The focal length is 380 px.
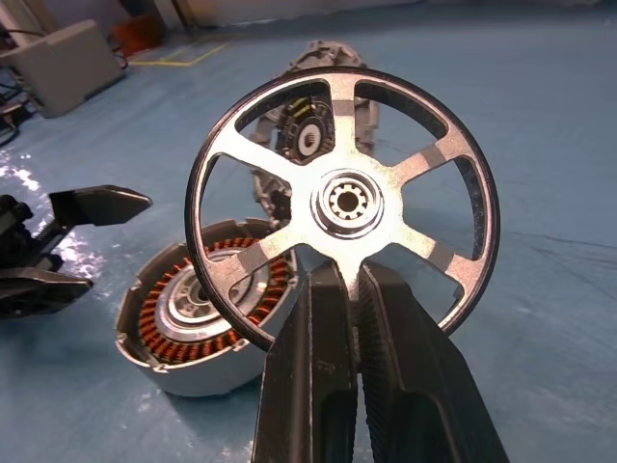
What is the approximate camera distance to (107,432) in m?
0.175

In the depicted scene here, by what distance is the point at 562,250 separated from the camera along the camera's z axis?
178mm

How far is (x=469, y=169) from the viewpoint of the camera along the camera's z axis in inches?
4.10

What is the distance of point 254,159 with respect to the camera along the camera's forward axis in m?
0.103

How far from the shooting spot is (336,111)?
0.347 ft

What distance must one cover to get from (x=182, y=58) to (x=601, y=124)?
69.7 centimetres

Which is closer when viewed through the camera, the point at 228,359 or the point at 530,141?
the point at 228,359

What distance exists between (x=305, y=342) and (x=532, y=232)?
0.563ft

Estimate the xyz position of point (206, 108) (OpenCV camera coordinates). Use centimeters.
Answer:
(-12.0, -15.6, 47.7)

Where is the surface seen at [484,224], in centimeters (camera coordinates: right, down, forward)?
(4.9, -0.2, 10.1)

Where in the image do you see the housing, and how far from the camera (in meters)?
[194, 319], 0.173 meters

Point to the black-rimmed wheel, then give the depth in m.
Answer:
(342,203), 0.099 m

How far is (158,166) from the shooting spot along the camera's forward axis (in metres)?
0.386

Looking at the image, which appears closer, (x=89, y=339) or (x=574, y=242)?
(x=574, y=242)

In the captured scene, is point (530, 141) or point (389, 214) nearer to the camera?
point (389, 214)

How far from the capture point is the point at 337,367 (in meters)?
0.061

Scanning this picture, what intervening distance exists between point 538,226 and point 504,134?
0.091 metres

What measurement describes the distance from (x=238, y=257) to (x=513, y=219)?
16.5 centimetres

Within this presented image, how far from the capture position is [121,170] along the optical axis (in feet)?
1.341
